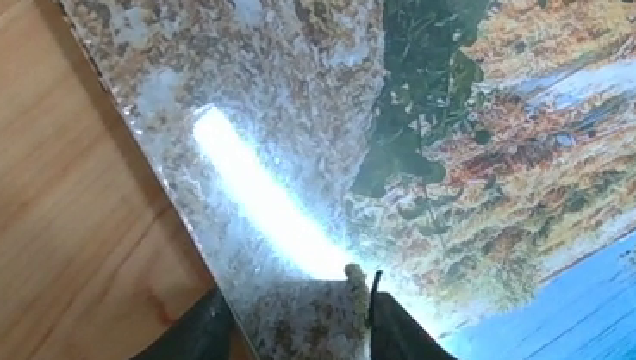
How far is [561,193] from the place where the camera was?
176mm

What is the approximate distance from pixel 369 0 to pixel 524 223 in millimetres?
62

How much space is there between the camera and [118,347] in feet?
0.480

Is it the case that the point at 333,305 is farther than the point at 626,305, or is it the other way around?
the point at 626,305

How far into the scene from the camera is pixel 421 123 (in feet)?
0.536

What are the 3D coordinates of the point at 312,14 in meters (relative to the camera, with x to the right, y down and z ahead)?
(-0.001, -0.034, 0.155)

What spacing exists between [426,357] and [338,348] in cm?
5.5

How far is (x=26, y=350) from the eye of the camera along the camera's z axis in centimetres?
14.1

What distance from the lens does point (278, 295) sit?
15.3cm

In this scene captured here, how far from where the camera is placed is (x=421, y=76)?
0.536 feet

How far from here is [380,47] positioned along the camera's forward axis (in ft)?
0.525

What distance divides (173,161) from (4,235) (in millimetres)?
35

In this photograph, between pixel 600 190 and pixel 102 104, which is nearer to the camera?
pixel 102 104

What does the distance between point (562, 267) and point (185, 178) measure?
9.2cm

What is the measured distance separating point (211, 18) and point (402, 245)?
0.205 ft

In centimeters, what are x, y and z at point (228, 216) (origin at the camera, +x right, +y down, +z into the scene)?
(-1.8, 0.7, 15.0)

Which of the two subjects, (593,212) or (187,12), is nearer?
(187,12)

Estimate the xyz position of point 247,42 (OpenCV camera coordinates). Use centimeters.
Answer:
(-1.4, -2.7, 15.0)

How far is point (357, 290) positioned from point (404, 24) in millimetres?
58

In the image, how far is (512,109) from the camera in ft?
0.563

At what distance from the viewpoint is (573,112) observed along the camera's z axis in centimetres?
17.8
